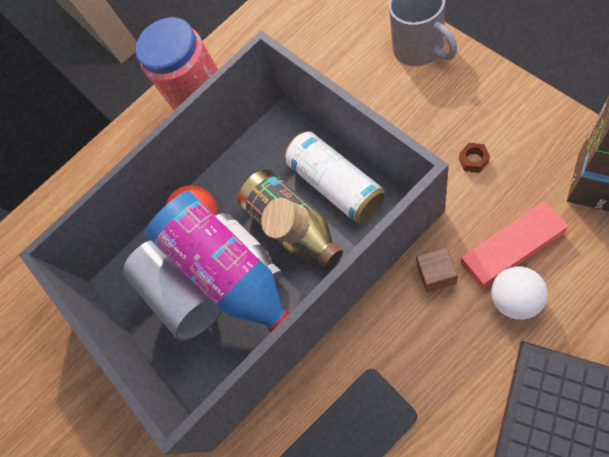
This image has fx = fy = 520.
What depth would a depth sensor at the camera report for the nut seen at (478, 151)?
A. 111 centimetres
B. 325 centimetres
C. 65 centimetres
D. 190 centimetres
C
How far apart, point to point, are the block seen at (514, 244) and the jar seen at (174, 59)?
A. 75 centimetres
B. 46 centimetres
B
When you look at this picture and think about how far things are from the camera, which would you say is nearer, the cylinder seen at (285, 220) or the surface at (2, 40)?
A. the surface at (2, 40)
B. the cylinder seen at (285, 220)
B
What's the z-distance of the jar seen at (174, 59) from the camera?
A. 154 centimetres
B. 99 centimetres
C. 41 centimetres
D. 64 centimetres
D
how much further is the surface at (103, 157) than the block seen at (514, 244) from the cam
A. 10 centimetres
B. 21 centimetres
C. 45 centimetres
B
